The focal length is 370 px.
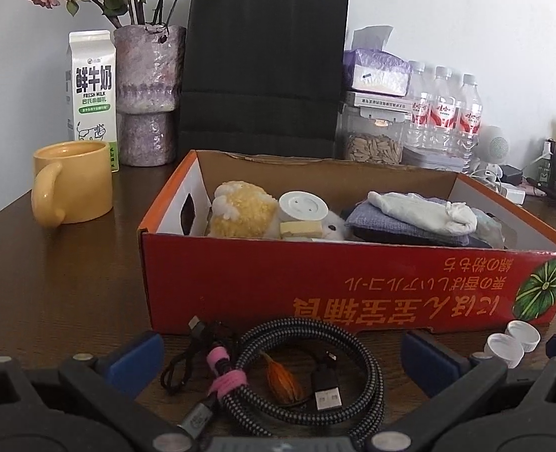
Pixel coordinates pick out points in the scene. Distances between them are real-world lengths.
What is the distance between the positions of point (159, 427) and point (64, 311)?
21.9cm

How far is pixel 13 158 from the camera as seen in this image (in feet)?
2.22

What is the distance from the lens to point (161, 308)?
8.46 inches

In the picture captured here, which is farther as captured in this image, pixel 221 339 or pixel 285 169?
pixel 285 169

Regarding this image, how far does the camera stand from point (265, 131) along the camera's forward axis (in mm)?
593

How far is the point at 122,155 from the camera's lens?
0.61m

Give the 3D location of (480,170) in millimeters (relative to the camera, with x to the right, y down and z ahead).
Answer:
(428, -121, 707)

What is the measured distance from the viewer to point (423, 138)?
66.4 cm

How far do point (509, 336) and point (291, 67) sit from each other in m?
0.49

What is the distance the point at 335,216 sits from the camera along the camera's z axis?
323 mm

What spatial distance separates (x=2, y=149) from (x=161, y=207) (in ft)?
2.33

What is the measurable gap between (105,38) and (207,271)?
19.43 inches

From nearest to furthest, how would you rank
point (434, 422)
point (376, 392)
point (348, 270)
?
point (434, 422)
point (376, 392)
point (348, 270)

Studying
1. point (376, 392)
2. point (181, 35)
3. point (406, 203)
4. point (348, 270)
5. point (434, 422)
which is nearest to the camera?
point (434, 422)

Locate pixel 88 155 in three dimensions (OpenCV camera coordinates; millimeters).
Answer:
(-201, -77, 358)

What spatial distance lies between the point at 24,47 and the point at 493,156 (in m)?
1.02

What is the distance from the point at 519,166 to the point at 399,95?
429 millimetres

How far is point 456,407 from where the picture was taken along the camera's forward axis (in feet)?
0.22

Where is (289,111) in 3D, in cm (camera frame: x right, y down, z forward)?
(1.8, -18.4, 58.1)

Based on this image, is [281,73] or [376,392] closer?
[376,392]

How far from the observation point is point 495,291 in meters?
0.23

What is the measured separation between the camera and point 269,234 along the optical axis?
0.29 meters

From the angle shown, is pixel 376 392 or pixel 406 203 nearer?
pixel 376 392
